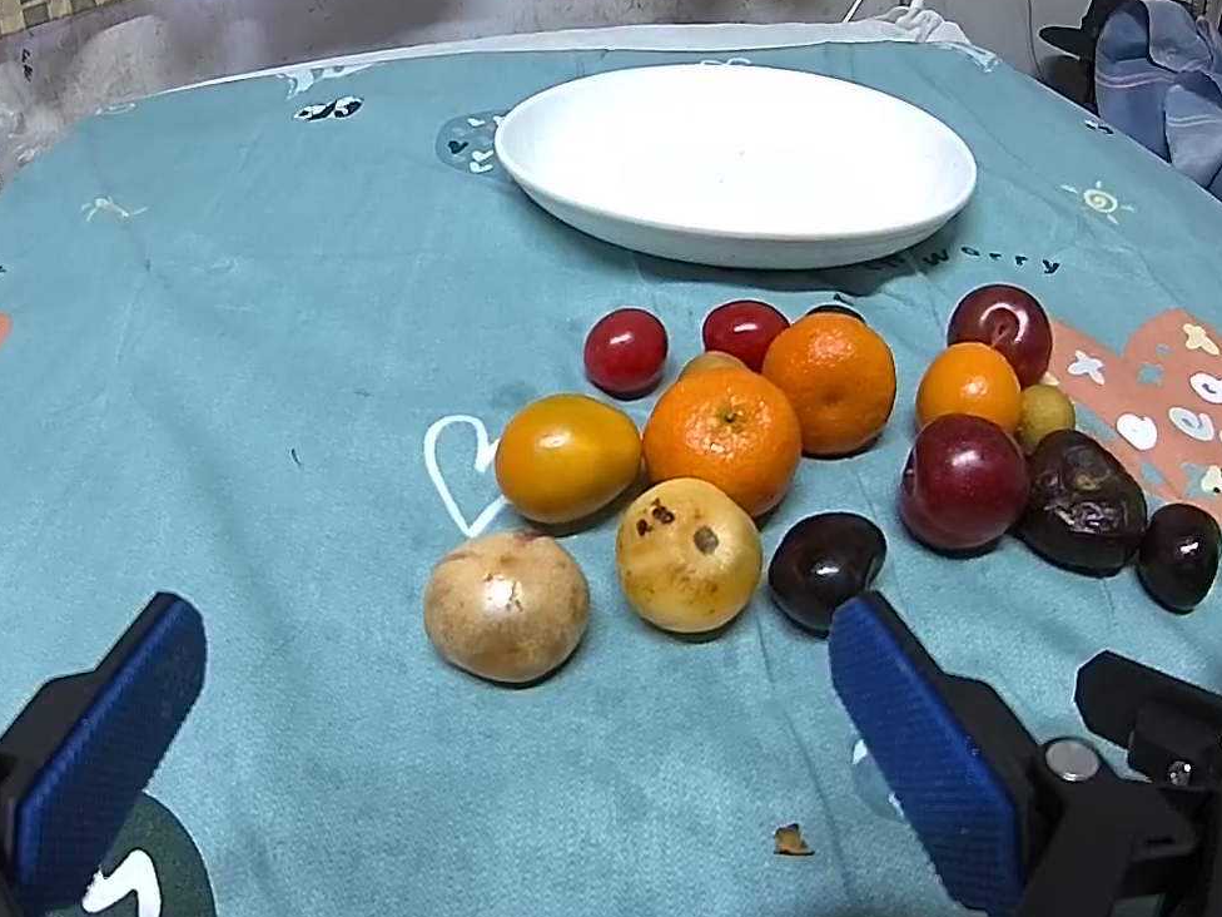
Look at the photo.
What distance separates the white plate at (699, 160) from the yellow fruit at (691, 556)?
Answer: 302 millimetres or so.
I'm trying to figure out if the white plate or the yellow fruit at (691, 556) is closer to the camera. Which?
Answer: The yellow fruit, by the look of it.
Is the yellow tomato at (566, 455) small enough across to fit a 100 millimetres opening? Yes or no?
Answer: Yes
